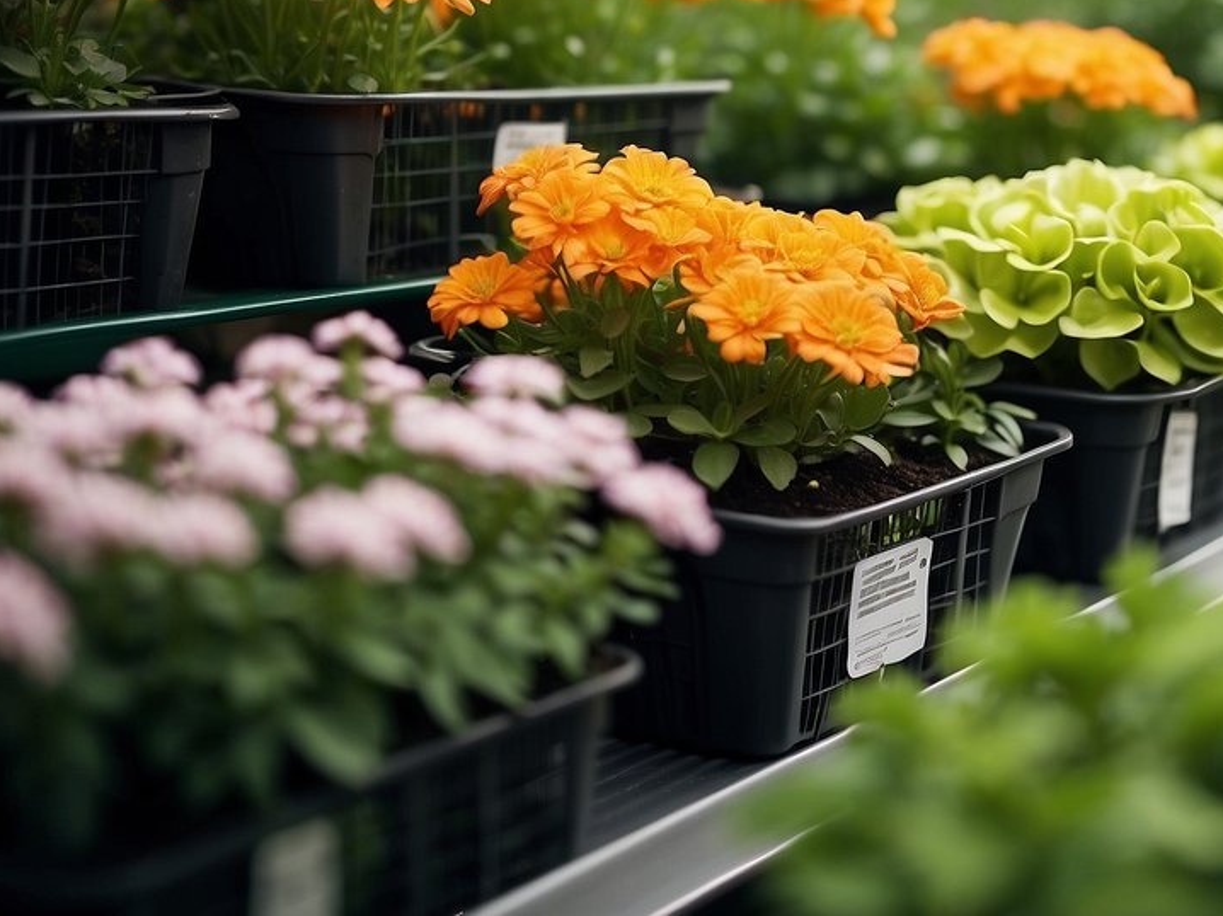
From end to end, how long is the plant label tag at (889, 606)? Reply in plain English. Based on the photo, the length of the plant label tag at (889, 606) is estimated at 0.07 m.
Test: the potted plant at (765, 424) width greater than 0.5 m? Return a boolean. false
